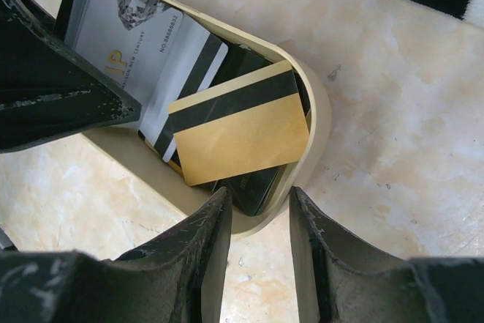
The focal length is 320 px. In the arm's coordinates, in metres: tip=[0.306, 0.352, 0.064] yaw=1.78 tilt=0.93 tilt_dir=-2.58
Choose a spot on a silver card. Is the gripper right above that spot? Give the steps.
Silver card: at (134, 45)
Spot straight below the gripper: (293, 182)
Gap right in the picture: about -0.094 m
Gap up in the picture: about 0.085 m
Picture right, in the arm's axes = (cos(yaw), sin(yaw)) = (cos(1.78), sin(1.78)) = (-0.208, 0.978)
Picture up, in the arm's axes = (-sin(yaw), cos(yaw)) = (-0.978, -0.208)
Move = gap right * picture right + gap up * picture up = -0.094 * (-0.208, 0.978) + 0.085 * (-0.978, -0.208) = (-0.064, -0.110) m
Goal = tip + move = (0.306, 0.352) + (-0.064, -0.110) = (0.242, 0.242) m
Distance to move = sqrt((-0.064)^2 + (-0.110)^2) = 0.127 m
Lined up (within 0.02 m)? 0.127 >= 0.02, so no
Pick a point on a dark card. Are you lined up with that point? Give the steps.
Dark card: at (251, 187)
Spot straight below the gripper: (293, 182)
Gap right in the picture: about -0.021 m
Gap up in the picture: about -0.003 m
Picture right, in the arm's axes = (cos(yaw), sin(yaw)) = (cos(1.78), sin(1.78)) = (-0.208, 0.978)
Picture up, in the arm's axes = (-sin(yaw), cos(yaw)) = (-0.978, -0.208)
Move = gap right * picture right + gap up * picture up = -0.021 * (-0.208, 0.978) + (-0.003) * (-0.978, -0.208) = (0.007, -0.020) m
Goal = tip + move = (0.306, 0.352) + (0.007, -0.020) = (0.313, 0.332) m
Distance to move = sqrt(0.007^2 + (-0.020)^2) = 0.021 m
Lined up (within 0.02 m)? 0.021 >= 0.02, so no
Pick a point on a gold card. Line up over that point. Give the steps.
Gold card: at (243, 133)
Spot straight below the gripper: (293, 182)
Gap right in the picture: about -0.022 m
Gap up in the picture: about 0.029 m
Picture right, in the arm's axes = (cos(yaw), sin(yaw)) = (cos(1.78), sin(1.78)) = (-0.208, 0.978)
Picture up, in the arm's axes = (-sin(yaw), cos(yaw)) = (-0.978, -0.208)
Move = gap right * picture right + gap up * picture up = -0.022 * (-0.208, 0.978) + 0.029 * (-0.978, -0.208) = (-0.024, -0.028) m
Goal = tip + move = (0.306, 0.352) + (-0.024, -0.028) = (0.282, 0.324) m
Distance to move = sqrt((-0.024)^2 + (-0.028)^2) = 0.037 m
Lined up before moving (within 0.02 m)? 0.037 >= 0.02, so no
